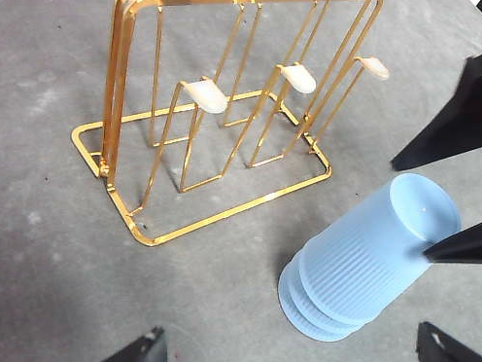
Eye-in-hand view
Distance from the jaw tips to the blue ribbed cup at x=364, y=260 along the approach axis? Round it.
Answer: Around 17 centimetres
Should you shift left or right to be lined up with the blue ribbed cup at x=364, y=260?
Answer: Right
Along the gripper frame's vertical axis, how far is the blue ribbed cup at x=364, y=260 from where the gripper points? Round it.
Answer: 5 centimetres down
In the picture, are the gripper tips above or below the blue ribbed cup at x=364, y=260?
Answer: Below
